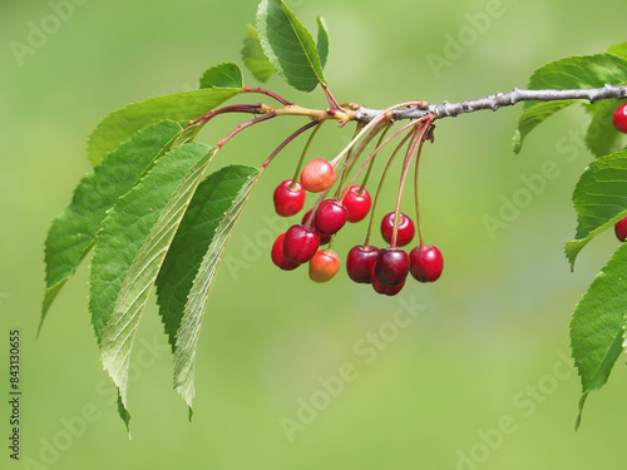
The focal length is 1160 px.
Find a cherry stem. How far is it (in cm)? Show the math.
Position in the image: (404, 174)
Opposite edges: (390, 247), (429, 117)
Apparent span = √((429 − 390)² + (247 − 117)²) = 136 px
True span ≈ 5.5 cm
Depth = focal length × true span / apparent span = 1160 × 5.5 / 136 = 46.9 cm
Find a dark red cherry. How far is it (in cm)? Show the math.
Position in the image: (300, 243)
Opposite edges: (294, 261), (306, 228)
Apparent span = √((306 − 294)² + (261 − 228)²) = 35 px
True span ≈ 1.4 cm
Depth = focal length × true span / apparent span = 1160 × 1.4 / 35 = 46.4 cm
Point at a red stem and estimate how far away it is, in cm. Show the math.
Position in the image: (227, 110)
Opposite edges: (189, 122), (260, 104)
Apparent span = √((260 − 189)² + (122 − 104)²) = 73 px
True span ≈ 2.9 cm
Depth = focal length × true span / apparent span = 1160 × 2.9 / 73 = 46.1 cm
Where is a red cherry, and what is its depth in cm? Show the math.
Position in the image: (361, 263)
Opposite edges: (358, 282), (364, 247)
Apparent span = √((364 − 358)² + (282 − 247)²) = 36 px
True span ≈ 1.5 cm
Depth = focal length × true span / apparent span = 1160 × 1.5 / 36 = 48.3 cm
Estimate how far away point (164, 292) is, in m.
0.458
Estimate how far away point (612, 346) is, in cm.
41.3
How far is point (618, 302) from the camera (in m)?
0.408
